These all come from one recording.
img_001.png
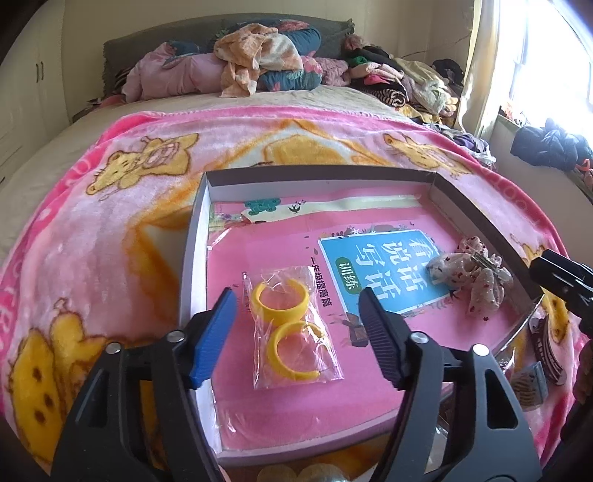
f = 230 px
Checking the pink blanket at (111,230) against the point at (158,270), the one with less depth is the point at (158,270).
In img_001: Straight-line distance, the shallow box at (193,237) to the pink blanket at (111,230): 0.131 m.
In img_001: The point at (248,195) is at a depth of 0.232 m.
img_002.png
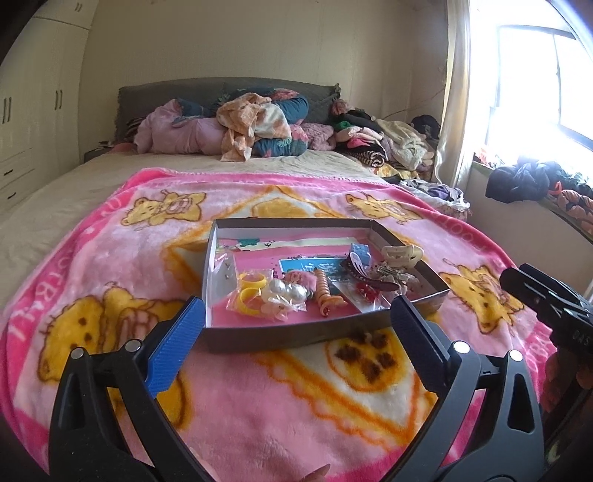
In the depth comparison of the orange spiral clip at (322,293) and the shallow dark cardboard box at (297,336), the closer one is the shallow dark cardboard box.
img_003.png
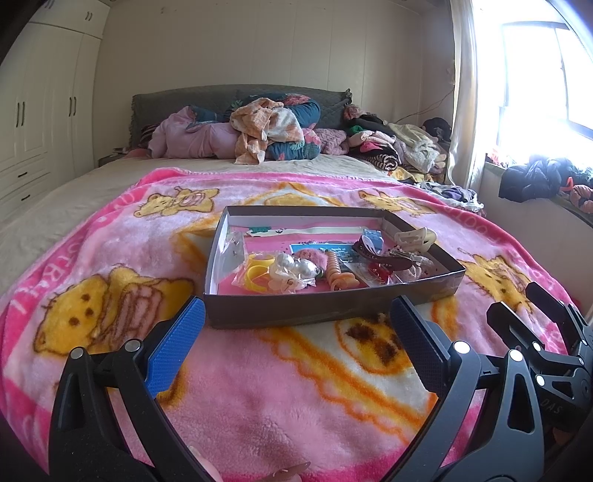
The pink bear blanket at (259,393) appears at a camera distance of 0.137 m.
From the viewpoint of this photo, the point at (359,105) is 2.089 m away.
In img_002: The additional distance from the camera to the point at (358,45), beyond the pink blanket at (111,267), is 1.488 m.
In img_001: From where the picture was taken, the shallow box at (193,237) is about 0.147 m away.
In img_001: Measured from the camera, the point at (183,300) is 0.108 m away.
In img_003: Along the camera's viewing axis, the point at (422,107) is 1.984 m out.
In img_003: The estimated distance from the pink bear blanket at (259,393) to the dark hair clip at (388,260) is 0.202 m.
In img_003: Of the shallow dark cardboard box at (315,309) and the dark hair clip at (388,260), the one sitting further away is the dark hair clip.
